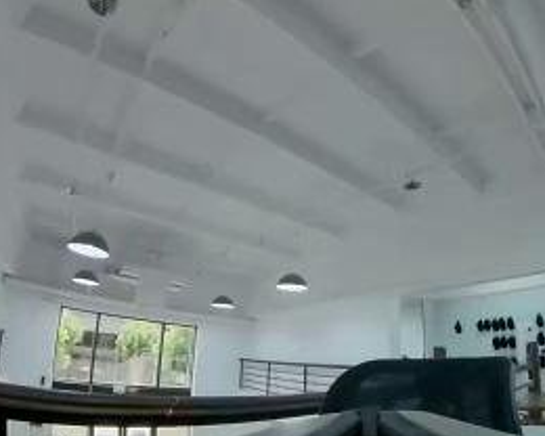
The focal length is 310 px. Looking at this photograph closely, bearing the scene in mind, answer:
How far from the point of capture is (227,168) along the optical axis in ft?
16.12

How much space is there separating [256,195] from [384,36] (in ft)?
10.75

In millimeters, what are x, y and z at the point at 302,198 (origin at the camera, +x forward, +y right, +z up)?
(5441, 507, 345)

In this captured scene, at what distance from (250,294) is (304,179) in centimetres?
425.4

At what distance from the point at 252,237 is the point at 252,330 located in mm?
2937

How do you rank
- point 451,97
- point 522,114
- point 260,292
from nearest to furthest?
point 522,114 < point 451,97 < point 260,292

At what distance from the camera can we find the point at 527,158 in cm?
337.1

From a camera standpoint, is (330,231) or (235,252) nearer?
(330,231)

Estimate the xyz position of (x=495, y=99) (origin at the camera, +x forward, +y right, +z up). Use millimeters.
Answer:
(2746, 2270, 1354)

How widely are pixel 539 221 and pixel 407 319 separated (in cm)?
290.7

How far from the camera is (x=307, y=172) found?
186.01 inches

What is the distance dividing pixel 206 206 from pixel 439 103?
403.0cm

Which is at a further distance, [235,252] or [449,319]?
[235,252]

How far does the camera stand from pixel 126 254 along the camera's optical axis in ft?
22.80

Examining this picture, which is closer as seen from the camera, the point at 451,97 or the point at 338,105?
the point at 451,97

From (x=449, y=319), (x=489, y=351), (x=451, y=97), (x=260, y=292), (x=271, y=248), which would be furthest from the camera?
(x=260, y=292)

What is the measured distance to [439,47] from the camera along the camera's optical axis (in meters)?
2.44

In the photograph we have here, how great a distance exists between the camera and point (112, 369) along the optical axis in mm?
7277

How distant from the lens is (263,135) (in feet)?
12.90

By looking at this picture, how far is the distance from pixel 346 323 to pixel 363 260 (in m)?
1.29

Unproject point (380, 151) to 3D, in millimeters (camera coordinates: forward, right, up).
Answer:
(4118, 1426, 929)

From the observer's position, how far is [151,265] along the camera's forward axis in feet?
23.58

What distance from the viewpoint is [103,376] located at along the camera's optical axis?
7.15 metres
